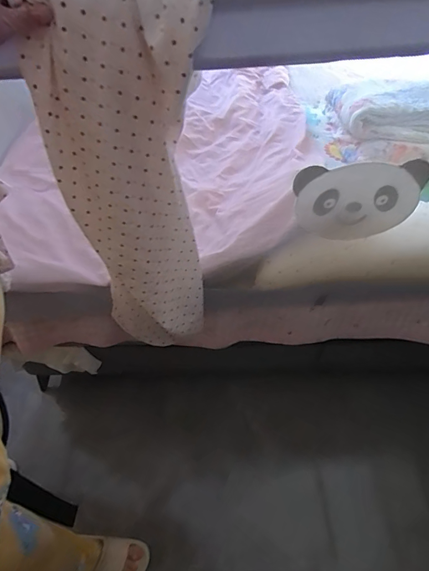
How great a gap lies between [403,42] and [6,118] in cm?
136.8

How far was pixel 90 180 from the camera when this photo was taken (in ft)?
1.839

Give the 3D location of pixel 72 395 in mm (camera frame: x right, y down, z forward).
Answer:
(-552, 427, 1396)

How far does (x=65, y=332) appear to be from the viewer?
0.977m

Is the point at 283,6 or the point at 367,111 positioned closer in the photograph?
the point at 283,6

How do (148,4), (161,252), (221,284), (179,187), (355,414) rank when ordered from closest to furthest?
(148,4), (179,187), (161,252), (221,284), (355,414)

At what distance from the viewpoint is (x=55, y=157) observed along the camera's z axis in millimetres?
526

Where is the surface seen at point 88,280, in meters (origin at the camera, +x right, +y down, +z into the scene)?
(-0.290, -0.011, 0.830)

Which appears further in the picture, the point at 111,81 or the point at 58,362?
the point at 58,362

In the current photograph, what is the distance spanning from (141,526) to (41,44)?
1.343 m

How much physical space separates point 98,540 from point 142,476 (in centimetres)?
34.5

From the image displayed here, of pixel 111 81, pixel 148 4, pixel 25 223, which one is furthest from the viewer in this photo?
pixel 25 223

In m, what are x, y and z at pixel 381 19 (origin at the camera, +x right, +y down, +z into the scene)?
(0.202, -0.321, 0.445)

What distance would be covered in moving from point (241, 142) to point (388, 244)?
0.647 meters

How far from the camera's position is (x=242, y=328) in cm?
98.6

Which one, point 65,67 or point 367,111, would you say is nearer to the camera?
point 65,67

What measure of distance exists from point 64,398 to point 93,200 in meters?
1.085

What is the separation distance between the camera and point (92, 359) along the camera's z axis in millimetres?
1141

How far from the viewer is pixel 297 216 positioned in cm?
67.9

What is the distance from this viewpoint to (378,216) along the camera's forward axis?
26.79 inches

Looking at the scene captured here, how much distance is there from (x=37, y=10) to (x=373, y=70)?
1.498 metres

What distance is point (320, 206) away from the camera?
0.665 meters

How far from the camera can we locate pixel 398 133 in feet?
3.658
